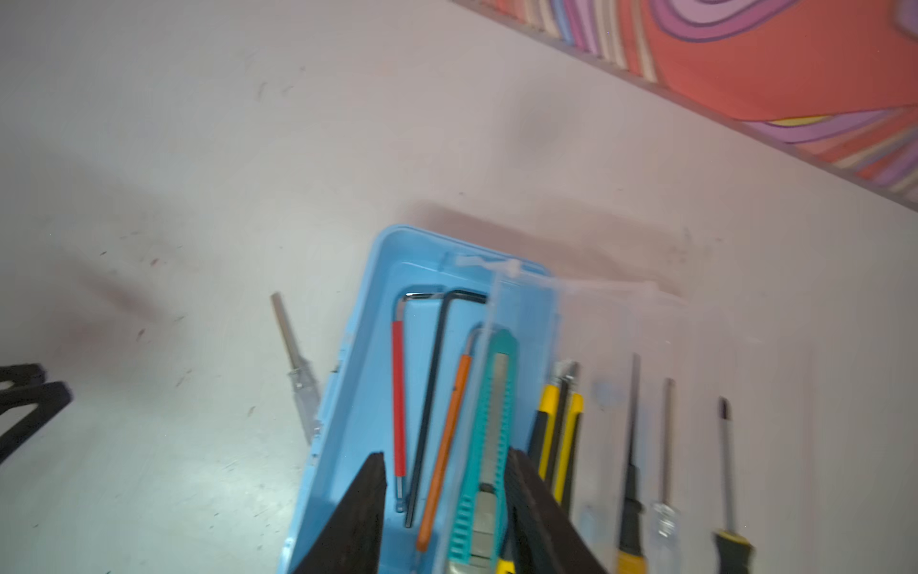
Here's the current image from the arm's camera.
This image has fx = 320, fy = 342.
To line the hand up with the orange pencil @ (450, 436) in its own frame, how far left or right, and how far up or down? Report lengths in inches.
Right: 0.4 inches, then down: 6.3 inches
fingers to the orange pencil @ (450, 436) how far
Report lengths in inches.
~8.4 inches
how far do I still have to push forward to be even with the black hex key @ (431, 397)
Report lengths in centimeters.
~16.2 centimeters
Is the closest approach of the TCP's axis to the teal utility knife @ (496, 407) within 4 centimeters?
No
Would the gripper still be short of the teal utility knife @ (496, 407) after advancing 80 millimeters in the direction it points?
Yes
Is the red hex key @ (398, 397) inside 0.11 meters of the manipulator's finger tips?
No
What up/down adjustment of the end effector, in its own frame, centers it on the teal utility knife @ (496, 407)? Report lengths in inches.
Down: 3.3 inches
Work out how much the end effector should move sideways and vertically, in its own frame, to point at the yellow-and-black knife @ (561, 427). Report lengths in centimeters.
Right: 8.5 centimeters, then down: 9.5 centimeters
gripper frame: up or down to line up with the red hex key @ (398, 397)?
Down
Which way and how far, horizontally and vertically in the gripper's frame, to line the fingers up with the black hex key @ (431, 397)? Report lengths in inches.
Left: 0.3 inches, then down: 5.3 inches
